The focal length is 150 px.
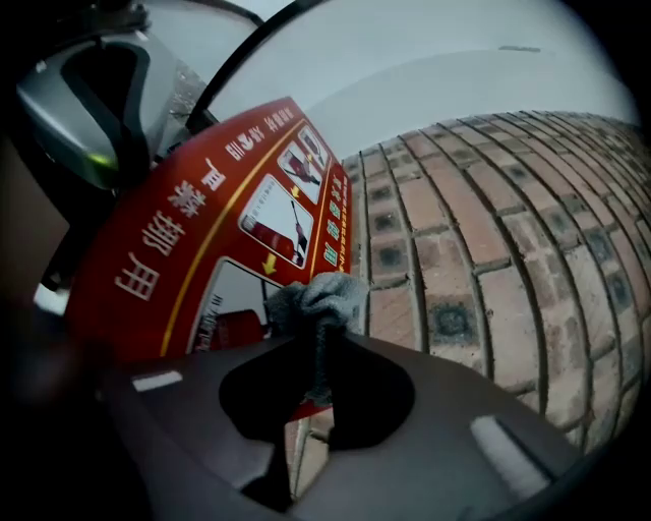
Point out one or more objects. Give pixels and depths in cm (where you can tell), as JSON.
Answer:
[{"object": "brick wall", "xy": [478, 235]}, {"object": "grey cloth", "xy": [323, 294], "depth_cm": 11.5}]

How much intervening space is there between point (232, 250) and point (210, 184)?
1.63 inches

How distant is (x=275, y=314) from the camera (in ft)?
0.347

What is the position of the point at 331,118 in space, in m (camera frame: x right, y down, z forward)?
(0.024, -0.389, 0.353)

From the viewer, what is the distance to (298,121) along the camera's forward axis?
0.180 metres

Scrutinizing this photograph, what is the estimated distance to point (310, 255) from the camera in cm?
13.7

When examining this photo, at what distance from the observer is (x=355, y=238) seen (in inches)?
9.49

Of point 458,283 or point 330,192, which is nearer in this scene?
point 458,283

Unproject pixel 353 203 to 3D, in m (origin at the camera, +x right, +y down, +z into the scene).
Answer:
(0.061, -0.103, 0.293)

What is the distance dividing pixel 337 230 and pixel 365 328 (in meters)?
0.122

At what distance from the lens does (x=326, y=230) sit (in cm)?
16.9

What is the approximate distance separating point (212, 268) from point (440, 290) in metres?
0.194

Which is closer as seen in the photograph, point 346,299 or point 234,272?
point 234,272

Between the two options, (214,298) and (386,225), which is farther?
(386,225)

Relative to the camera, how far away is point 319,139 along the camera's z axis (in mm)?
228

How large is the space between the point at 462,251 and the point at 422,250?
0.047 metres

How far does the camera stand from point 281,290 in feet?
0.363

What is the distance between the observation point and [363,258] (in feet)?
0.699
